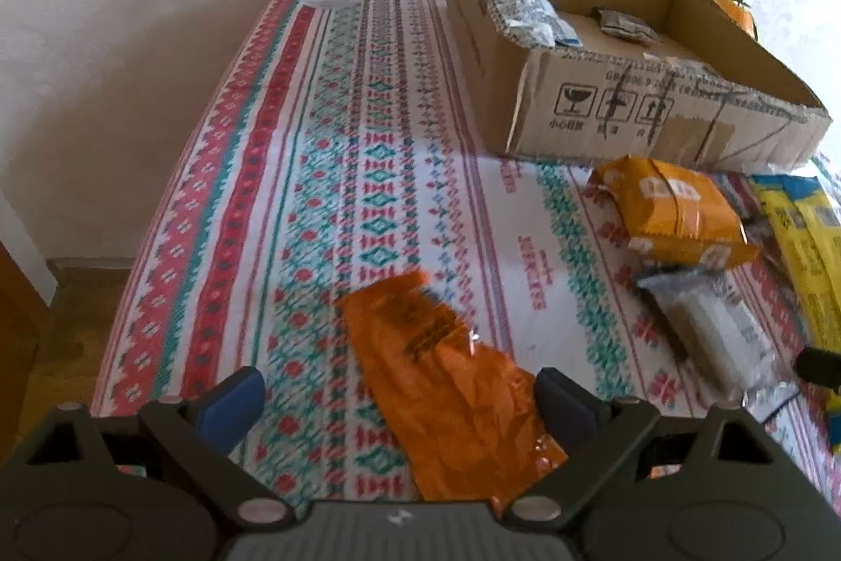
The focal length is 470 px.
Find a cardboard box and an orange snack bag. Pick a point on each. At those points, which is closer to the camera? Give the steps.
Cardboard box: at (611, 98), depth ~ 20.8 cm
Orange snack bag: at (454, 400), depth ~ 14.6 cm
Comparison: 14.6 < 20.8
Closer: orange snack bag
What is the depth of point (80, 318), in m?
0.754
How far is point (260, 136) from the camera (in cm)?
25.0
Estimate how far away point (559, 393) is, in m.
0.116
